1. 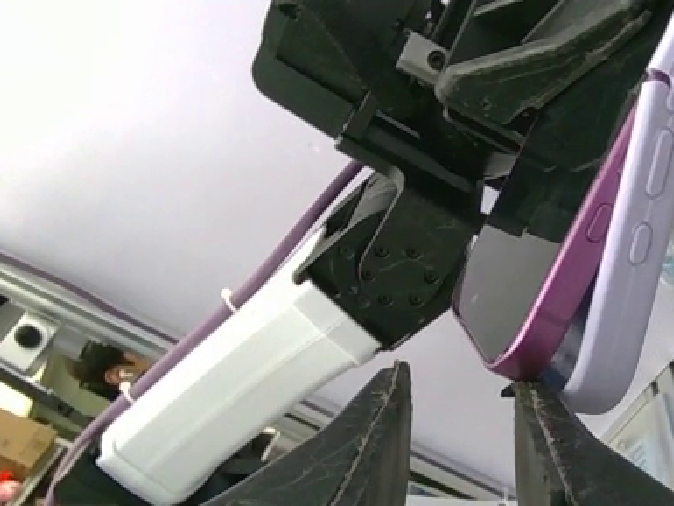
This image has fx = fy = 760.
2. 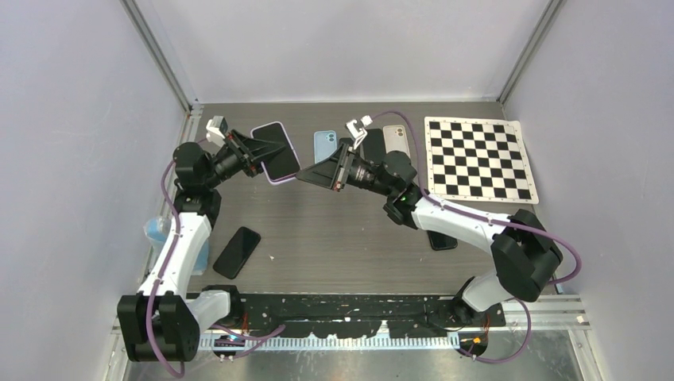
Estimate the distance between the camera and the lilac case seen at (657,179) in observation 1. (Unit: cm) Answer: ~12.3 centimetres
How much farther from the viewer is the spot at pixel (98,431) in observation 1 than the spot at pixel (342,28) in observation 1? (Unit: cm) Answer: ~13.8 centimetres
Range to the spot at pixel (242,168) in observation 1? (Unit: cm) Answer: ~71.7 centimetres
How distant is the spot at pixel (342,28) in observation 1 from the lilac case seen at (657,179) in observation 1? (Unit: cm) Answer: ~18.9 centimetres
